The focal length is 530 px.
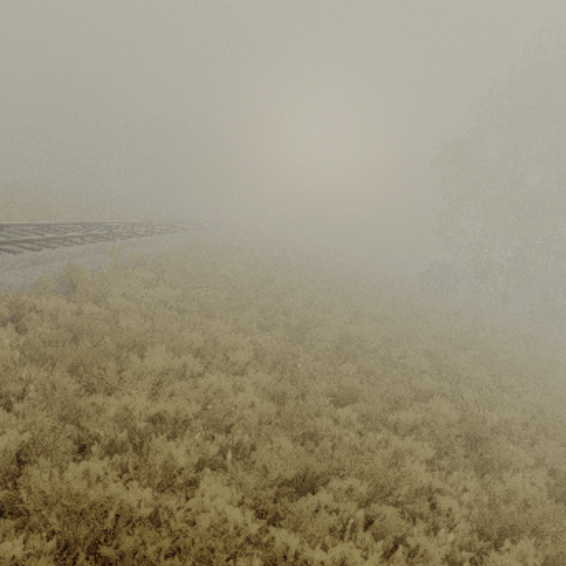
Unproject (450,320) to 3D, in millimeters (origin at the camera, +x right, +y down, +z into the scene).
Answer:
(7835, 1793, 23883)

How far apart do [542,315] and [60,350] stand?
1275 inches

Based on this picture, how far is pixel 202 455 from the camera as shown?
20.2 ft

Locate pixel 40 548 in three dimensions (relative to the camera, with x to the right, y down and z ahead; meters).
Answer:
(-1.89, 2.10, 4.14)

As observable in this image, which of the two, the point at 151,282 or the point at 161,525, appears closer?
the point at 161,525

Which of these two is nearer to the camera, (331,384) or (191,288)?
(331,384)

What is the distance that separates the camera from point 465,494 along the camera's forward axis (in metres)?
6.45

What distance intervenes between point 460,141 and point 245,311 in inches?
1185

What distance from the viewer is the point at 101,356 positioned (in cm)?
829

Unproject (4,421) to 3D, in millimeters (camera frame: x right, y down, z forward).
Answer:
(-3061, 1562, 6013)

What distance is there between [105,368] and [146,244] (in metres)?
16.6

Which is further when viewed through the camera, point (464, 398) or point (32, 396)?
point (464, 398)

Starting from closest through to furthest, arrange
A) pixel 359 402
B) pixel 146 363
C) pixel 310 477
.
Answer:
pixel 310 477
pixel 146 363
pixel 359 402

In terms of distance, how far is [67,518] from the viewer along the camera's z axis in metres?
4.33

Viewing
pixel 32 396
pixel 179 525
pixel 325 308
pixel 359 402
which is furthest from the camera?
pixel 325 308

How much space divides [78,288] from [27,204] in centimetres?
2010

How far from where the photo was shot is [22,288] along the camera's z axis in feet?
37.2

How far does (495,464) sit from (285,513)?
3.68 m

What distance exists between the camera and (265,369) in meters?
9.78

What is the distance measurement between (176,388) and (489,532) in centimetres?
470

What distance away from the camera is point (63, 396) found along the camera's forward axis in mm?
6608

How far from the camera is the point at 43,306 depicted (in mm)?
10156

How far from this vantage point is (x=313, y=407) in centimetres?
831
